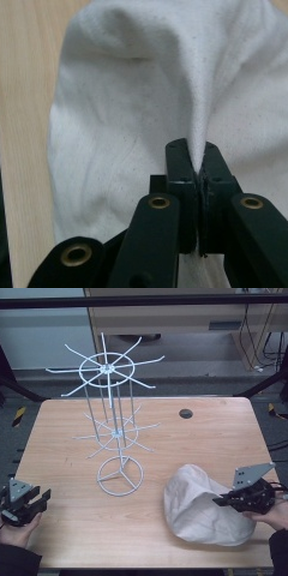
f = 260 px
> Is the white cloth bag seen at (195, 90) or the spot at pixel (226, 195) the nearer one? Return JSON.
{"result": "spot at pixel (226, 195)"}
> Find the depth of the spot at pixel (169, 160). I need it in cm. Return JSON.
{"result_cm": 9.5}
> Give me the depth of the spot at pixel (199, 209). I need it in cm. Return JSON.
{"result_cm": 8.3}
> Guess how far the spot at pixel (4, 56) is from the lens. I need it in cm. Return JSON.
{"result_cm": 27.1}
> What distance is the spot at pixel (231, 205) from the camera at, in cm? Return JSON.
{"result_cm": 6.9}
